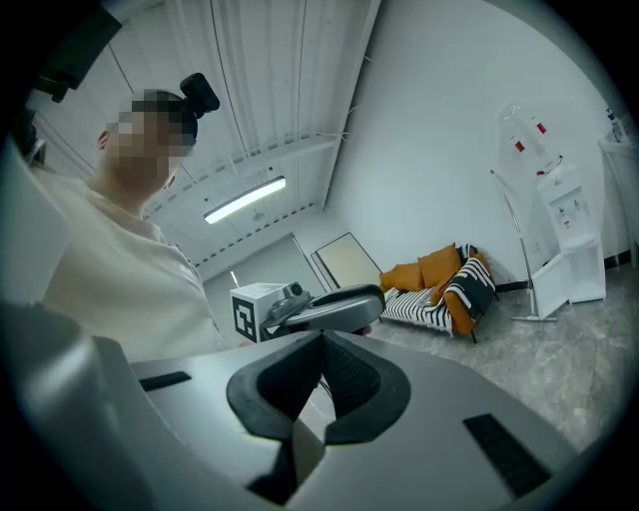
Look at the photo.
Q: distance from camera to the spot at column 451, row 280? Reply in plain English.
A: By my estimate, the spot at column 451, row 280 is 97 cm from the camera.
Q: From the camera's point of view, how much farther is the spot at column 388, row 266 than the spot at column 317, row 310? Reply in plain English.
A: Relative to the spot at column 317, row 310, the spot at column 388, row 266 is further back by 258 cm.
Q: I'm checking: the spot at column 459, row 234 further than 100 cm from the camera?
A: Yes
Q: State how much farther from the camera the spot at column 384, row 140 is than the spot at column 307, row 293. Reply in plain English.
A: From the camera, the spot at column 384, row 140 is more distant than the spot at column 307, row 293 by 123 cm.
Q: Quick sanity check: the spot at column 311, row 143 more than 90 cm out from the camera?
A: Yes
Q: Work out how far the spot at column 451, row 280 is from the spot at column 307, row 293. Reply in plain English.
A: Straight-line distance, the spot at column 451, row 280 to the spot at column 307, row 293: 129 cm.
